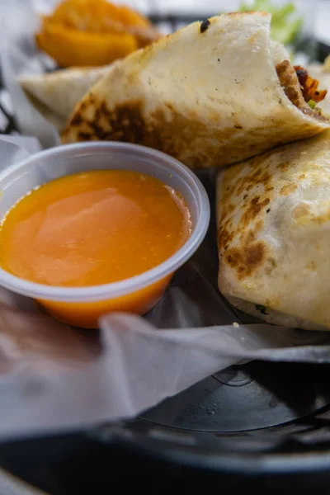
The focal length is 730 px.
Edge to edge, the burrito at 203,96 spans 51 mm.
The burrito at 203,96 sits 258 mm from the camera.
